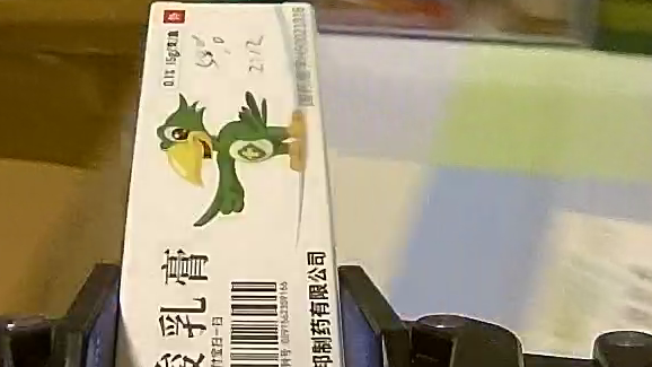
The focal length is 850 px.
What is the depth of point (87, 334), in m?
0.107
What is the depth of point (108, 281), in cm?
13.4
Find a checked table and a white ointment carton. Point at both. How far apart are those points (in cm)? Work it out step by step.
Checked table: at (626, 137), depth ~ 50.0 cm
White ointment carton: at (223, 260), depth ~ 13.7 cm
Difference across the image ~ 25.7 cm
Depth difference = 50.0 - 13.7 = 36.3 cm
Total distance = sqrt(difference across the image**2 + depth difference**2) = sqrt(25.7**2 + 36.3**2) = 44.5 cm
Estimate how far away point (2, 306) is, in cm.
44.9
